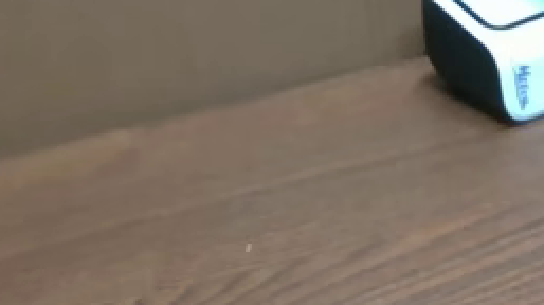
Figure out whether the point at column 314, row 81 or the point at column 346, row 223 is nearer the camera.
The point at column 346, row 223.
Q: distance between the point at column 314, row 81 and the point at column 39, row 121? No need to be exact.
26 cm.
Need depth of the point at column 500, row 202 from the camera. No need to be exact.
42 cm.
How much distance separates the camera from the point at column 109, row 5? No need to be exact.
60 cm.
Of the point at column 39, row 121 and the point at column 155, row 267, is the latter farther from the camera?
No.
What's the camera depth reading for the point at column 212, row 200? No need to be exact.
49 cm.
